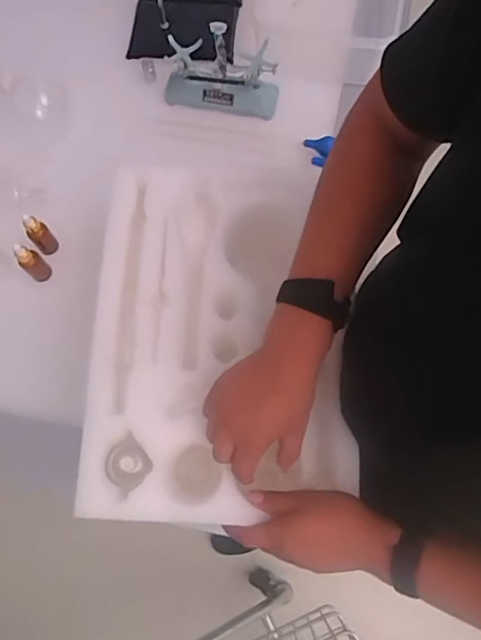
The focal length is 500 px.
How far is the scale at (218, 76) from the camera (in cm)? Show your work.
Opposite edges: (164, 91), (279, 91)
True size ≈ 18.6 cm
Apparent size = 279 − 164 = 115 px
Depth = focal length × true size / apparent size = 500 × 18.6 / 115 = 80.9 cm
